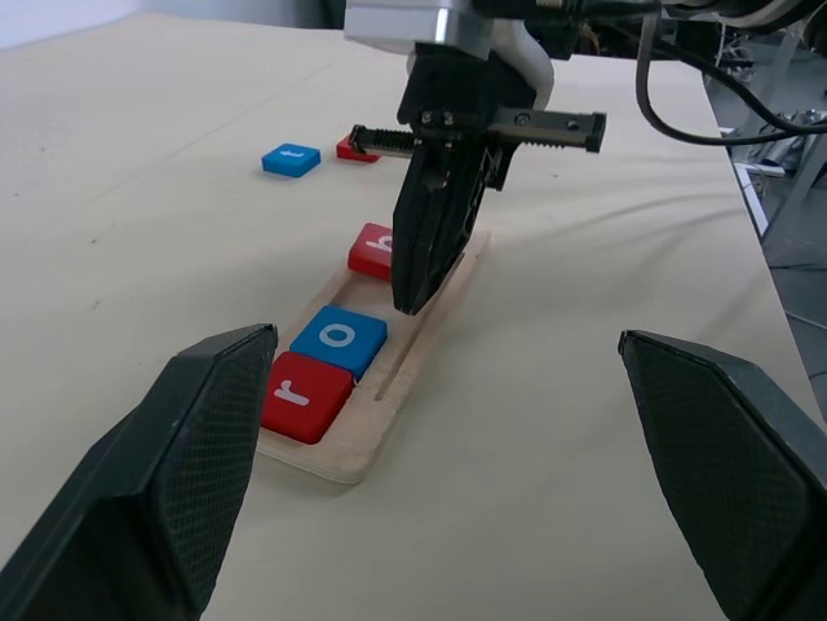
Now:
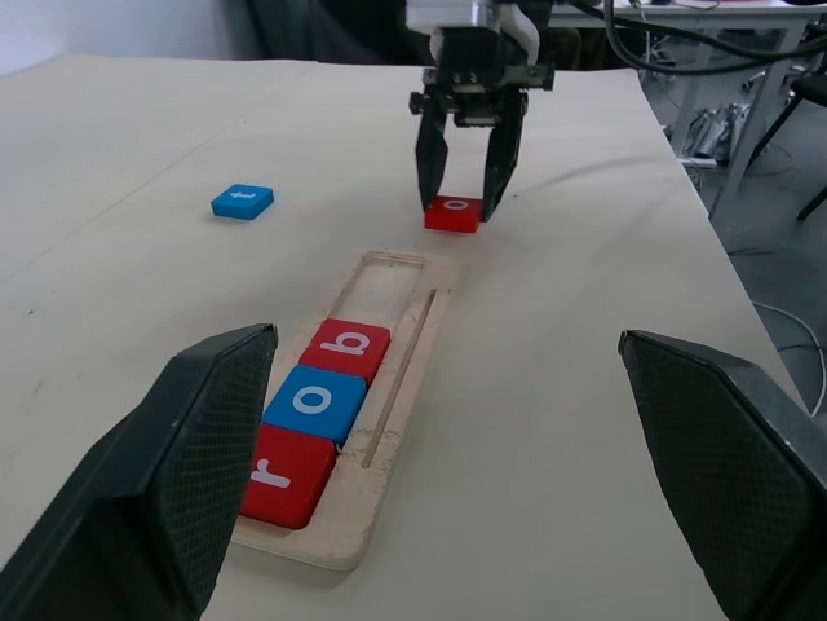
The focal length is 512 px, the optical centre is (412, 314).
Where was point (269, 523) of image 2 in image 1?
[286, 435]
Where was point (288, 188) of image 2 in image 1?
[335, 150]
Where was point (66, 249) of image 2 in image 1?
[128, 189]
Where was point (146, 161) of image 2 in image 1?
[206, 116]
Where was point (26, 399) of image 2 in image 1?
[84, 313]
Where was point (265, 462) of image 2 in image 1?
[288, 383]
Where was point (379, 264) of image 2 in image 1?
hidden
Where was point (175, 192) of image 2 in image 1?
[230, 146]
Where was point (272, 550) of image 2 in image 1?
[286, 458]
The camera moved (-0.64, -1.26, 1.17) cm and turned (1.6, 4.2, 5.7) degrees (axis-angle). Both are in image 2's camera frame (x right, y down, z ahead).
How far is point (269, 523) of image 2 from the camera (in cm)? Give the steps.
In image 1: (286, 435)
Lens distortion: small
Corrected for the turn = (286, 435) rotated by (-1.6, -4.2, -5.7) degrees = (258, 467)
Shift in y = 467 − 523 = -56 px
Pixels from centre = 467 − 314 = 153 px
Depth = (focal length × move down − pixels from centre × move ahead) ÷ shift = (512 × (-1.26) − 153 × 1.17) ÷ (-56) = (-645.12 − 179.01) ÷ (-56) = -824.13 ÷ (-56) = 14.7 cm
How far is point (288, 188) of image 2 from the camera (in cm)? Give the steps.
In image 1: (335, 150)
Lens distortion: small
Corrected for the turn = (335, 150) rotated by (-1.6, -4.2, -5.7) degrees = (282, 174)
Shift in y = 174 − 188 = -14 px
Pixels from centre = 174 − 314 = -140 px
Depth = (focal length × move down − pixels from centre × move ahead) ÷ shift = (512 × (-1.26) − (-140) × 1.17) ÷ (-14) = (-645.12 − (-163.8)) ÷ (-14) = -481.32 ÷ (-14) = 34.4 cm
